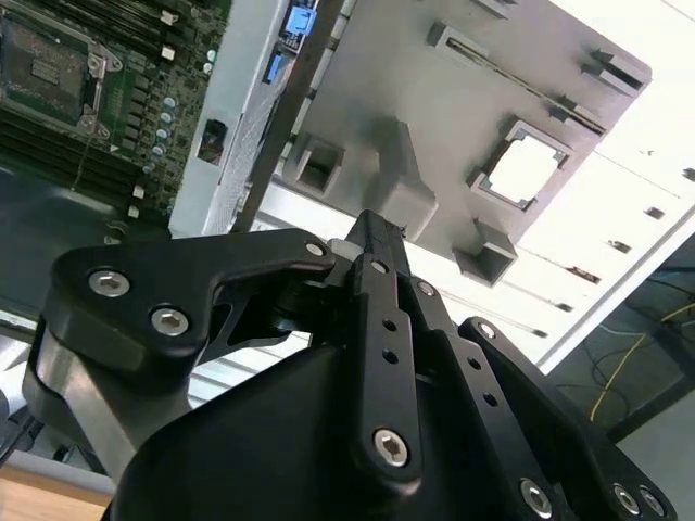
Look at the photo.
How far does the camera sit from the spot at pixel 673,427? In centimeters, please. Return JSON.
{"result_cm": 163.4}
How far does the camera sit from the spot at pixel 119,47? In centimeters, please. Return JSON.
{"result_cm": 30.6}
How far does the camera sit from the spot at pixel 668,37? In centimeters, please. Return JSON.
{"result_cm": 30.6}
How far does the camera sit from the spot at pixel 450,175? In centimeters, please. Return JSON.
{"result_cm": 36.0}
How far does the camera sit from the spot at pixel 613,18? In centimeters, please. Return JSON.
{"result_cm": 29.9}
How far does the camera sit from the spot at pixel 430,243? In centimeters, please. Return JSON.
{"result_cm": 39.6}
